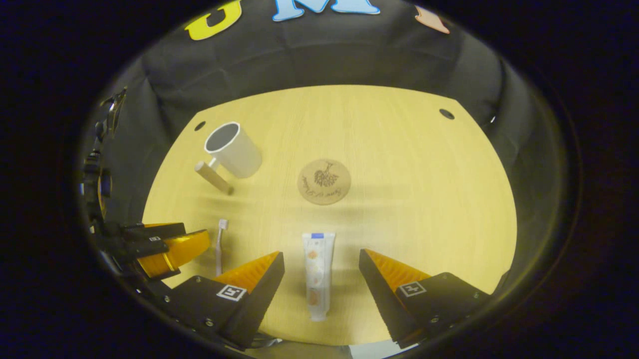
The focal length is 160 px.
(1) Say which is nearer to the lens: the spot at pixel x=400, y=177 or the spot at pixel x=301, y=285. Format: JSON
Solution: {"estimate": "spot at pixel x=301, y=285"}
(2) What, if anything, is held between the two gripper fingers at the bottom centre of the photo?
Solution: Nothing is being held.
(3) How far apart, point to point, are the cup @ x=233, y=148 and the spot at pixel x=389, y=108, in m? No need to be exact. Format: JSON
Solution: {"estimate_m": 0.41}
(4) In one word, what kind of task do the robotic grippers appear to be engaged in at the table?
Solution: Manipulation
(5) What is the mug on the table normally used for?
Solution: It is normally used for drinking beverages.
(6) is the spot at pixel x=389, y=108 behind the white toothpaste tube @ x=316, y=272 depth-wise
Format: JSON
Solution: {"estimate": true}
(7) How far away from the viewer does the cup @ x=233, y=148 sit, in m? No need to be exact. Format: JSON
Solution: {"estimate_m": 0.23}
